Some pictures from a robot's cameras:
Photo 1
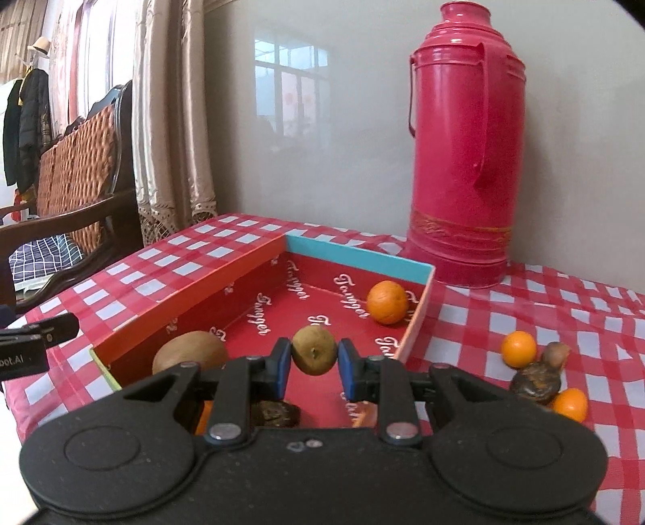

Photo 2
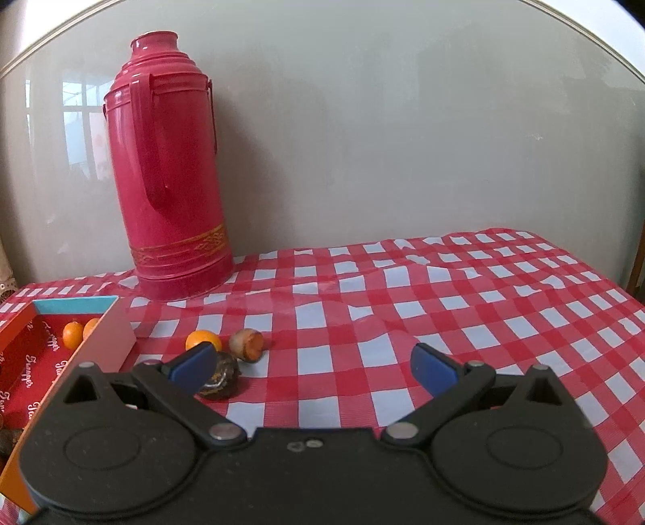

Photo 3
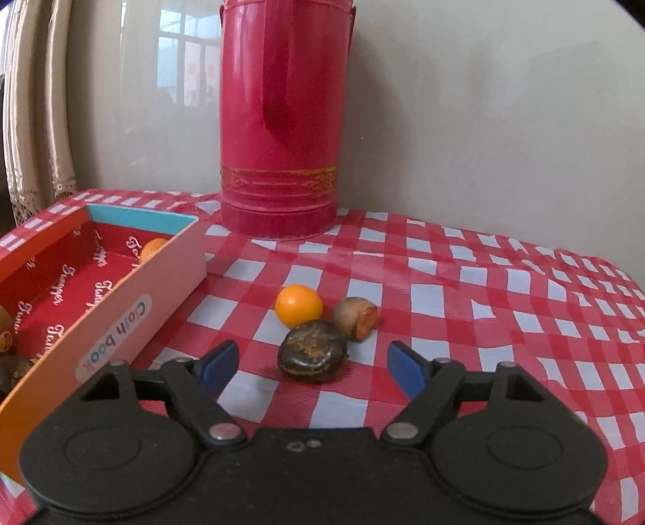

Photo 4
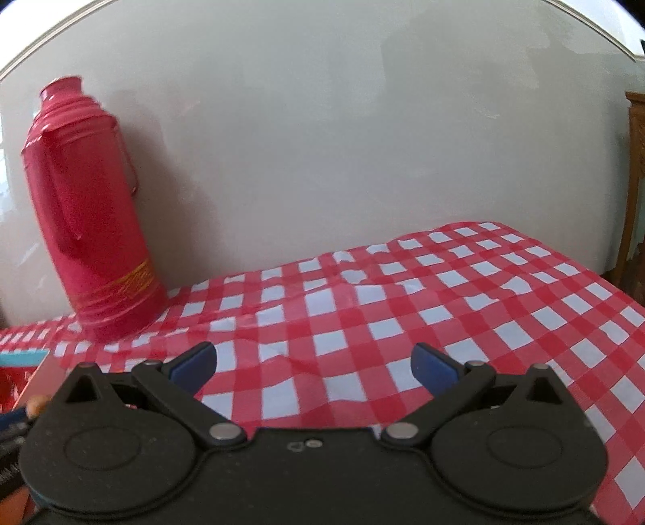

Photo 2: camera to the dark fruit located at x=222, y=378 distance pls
Roughly 0.214 m
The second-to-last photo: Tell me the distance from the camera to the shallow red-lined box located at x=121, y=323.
Roughly 0.157 m
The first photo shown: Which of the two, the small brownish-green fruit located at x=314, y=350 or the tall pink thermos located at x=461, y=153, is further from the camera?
The tall pink thermos
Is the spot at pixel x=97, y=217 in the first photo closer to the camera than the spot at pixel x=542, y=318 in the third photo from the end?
No
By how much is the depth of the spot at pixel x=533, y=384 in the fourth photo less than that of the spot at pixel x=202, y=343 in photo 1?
0.120 m
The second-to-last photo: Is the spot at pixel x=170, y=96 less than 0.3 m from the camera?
No
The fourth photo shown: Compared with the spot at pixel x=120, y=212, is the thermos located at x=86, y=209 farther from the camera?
No
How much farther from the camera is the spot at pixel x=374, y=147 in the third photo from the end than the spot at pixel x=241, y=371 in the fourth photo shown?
0.192 m
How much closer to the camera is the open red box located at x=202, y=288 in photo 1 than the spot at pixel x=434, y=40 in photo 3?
0.051 m
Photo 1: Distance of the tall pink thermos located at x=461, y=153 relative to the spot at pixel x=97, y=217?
Roughly 0.765 m
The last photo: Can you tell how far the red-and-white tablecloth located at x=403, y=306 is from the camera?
Roughly 0.313 m
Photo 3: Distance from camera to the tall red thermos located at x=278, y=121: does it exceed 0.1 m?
Yes
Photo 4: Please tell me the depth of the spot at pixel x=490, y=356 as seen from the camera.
Roughly 0.224 m
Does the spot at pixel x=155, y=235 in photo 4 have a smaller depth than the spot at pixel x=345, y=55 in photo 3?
No
